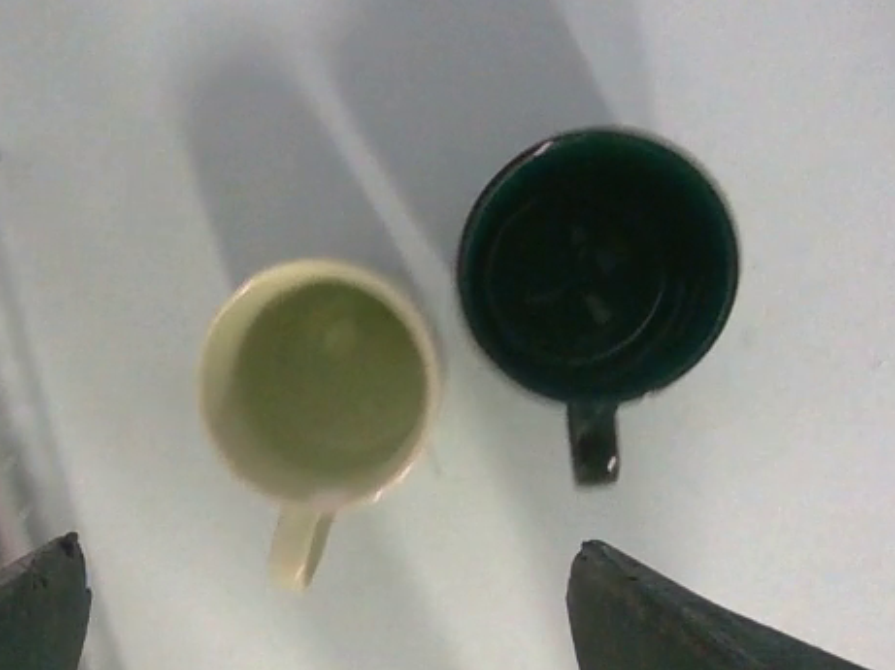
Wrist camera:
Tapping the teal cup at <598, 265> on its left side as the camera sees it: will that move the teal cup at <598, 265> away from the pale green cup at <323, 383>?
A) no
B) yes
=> B
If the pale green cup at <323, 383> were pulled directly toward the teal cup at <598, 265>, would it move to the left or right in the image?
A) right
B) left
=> A
